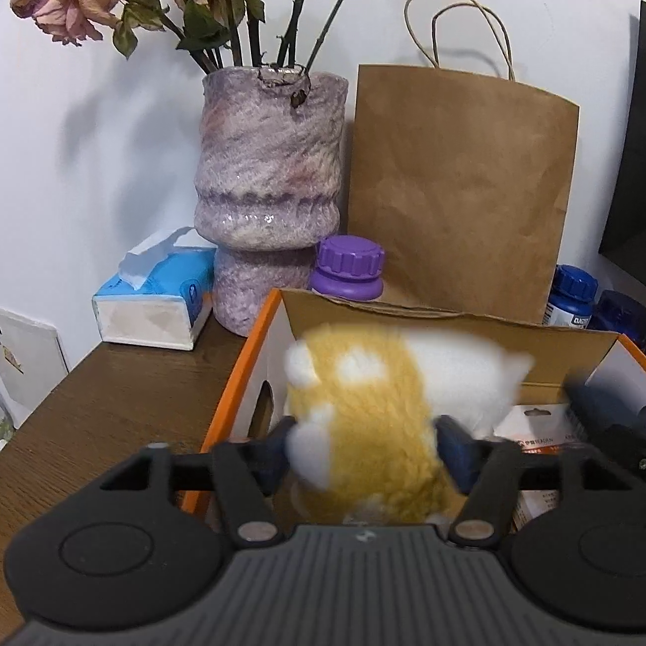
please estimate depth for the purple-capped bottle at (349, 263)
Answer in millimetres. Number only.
281
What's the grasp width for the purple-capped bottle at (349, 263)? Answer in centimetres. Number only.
5.2
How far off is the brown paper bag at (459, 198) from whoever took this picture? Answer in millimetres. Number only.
288
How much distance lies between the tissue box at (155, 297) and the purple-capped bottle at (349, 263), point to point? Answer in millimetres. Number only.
167
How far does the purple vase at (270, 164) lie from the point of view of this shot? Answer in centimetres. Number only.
24.4
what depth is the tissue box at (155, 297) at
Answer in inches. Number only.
10.9
